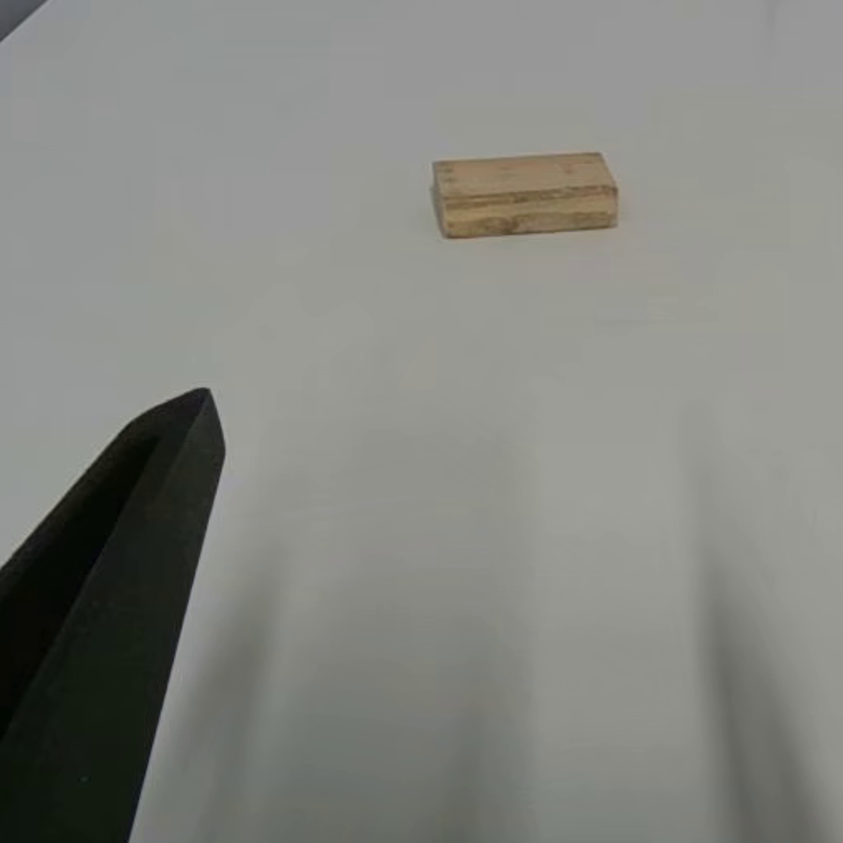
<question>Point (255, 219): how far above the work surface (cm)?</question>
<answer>0.0 cm</answer>
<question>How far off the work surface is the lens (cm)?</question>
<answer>18.3 cm</answer>
